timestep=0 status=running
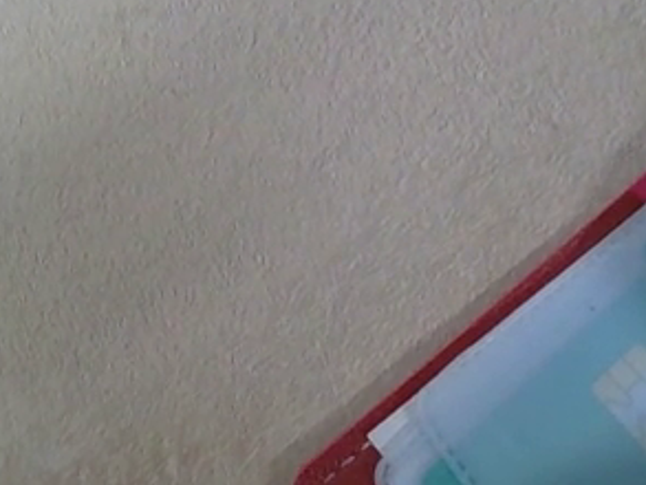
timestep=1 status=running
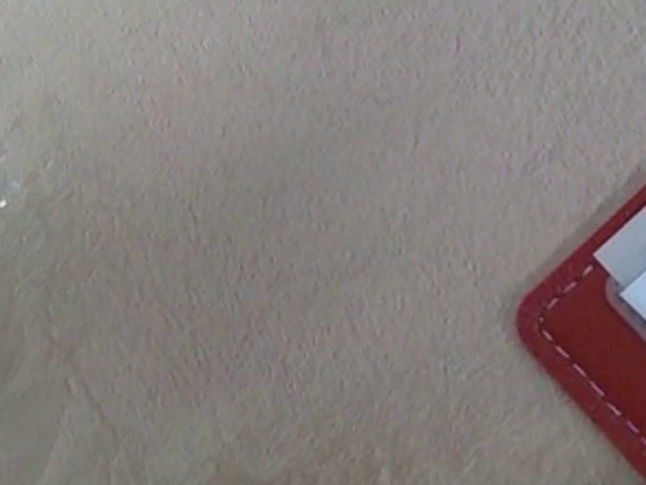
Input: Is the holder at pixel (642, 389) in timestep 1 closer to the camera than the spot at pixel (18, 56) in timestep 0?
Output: yes
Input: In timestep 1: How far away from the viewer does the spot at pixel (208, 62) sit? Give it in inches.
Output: about 5.2 inches
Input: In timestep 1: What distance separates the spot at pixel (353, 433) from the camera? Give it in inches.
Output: about 4.6 inches
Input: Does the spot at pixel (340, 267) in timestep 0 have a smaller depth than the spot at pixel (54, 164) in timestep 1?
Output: yes
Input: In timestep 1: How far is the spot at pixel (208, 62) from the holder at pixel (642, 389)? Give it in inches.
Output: about 3.1 inches
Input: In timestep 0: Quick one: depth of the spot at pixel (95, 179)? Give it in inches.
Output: about 4.9 inches
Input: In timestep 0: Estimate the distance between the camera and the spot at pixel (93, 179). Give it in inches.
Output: about 4.9 inches
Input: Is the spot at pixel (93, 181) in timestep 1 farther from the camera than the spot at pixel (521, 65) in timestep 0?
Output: yes
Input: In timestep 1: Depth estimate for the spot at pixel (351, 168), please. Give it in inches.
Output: about 4.8 inches
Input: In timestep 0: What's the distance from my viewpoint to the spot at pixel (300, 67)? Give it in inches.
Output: about 4.7 inches
